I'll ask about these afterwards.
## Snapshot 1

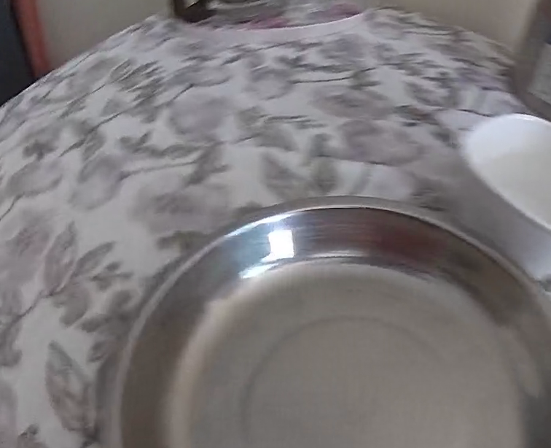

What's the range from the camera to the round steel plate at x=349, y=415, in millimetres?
202
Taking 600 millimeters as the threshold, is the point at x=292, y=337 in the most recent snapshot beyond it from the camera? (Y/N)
N
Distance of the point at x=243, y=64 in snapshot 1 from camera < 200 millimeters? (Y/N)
N
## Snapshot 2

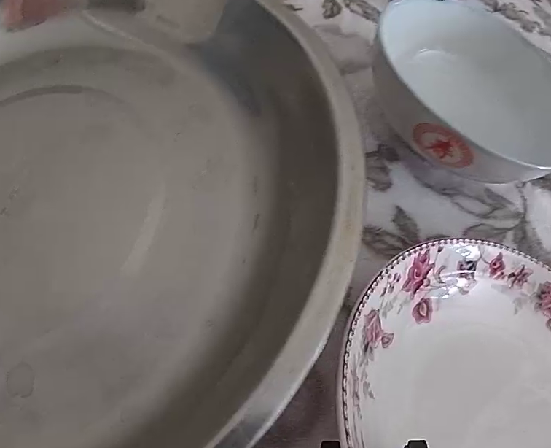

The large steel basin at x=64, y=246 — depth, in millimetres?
142
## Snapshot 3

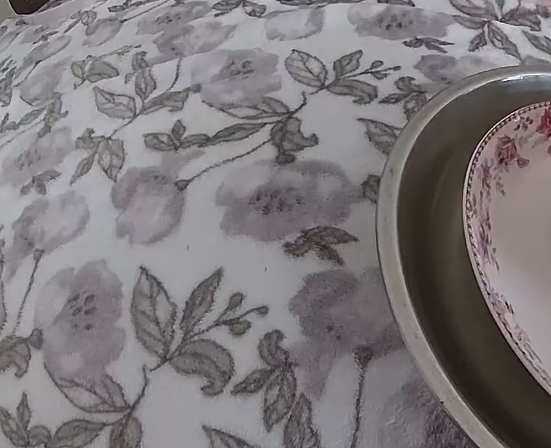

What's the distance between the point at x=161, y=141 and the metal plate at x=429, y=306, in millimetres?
216
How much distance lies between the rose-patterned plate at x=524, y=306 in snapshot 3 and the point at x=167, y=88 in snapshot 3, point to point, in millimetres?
283
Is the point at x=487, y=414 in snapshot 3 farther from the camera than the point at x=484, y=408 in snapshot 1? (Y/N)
N
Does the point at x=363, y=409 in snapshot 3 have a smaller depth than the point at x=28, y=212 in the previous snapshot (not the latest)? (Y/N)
N
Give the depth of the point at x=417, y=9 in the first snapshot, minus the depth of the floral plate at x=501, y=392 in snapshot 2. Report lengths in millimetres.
418
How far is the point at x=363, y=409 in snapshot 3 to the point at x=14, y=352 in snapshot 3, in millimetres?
205
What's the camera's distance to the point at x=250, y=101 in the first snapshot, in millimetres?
399
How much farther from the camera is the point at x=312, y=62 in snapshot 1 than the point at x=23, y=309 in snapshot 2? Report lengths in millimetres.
321
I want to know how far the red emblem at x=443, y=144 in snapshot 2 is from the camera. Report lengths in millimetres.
169
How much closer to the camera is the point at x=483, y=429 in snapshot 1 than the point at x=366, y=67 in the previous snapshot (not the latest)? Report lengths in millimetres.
52
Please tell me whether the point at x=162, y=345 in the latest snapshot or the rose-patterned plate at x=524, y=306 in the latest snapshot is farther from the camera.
point at x=162, y=345 in the latest snapshot
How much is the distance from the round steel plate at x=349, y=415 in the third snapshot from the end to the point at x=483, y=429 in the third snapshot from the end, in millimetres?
70
